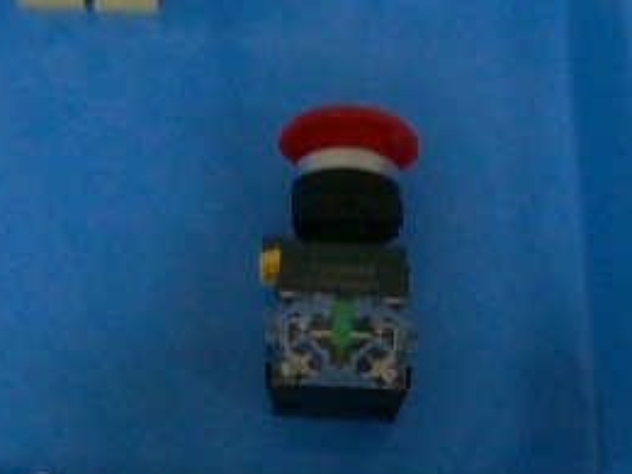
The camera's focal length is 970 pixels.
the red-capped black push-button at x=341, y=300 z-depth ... 234 mm.
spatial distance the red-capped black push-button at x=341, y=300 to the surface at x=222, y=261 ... 52 mm.
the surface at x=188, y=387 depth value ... 257 mm.
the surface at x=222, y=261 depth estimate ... 274 mm.
